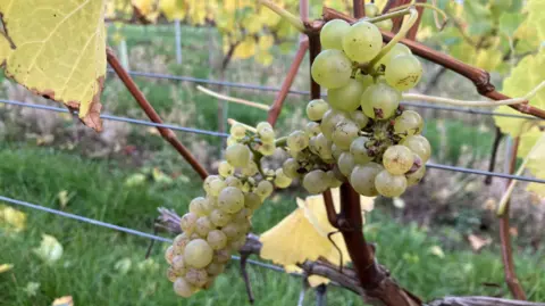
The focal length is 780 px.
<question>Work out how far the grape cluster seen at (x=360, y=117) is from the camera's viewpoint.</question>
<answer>285 mm, roughly.</answer>
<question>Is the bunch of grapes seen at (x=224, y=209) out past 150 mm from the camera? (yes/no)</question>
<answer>yes</answer>
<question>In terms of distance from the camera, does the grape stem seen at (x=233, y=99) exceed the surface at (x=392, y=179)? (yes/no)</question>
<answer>yes</answer>
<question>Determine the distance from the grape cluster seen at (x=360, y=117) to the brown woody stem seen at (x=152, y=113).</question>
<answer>Estimated: 152 mm.</answer>
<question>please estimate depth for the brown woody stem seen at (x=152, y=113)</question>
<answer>The depth is 404 mm.</answer>
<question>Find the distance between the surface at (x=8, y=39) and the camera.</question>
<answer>About 280 mm from the camera.</answer>
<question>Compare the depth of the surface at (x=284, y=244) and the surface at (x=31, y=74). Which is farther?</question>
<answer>The surface at (x=284, y=244) lies farther out.</answer>
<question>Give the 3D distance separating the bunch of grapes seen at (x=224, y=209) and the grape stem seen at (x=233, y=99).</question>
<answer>Straight line: 82 mm.</answer>
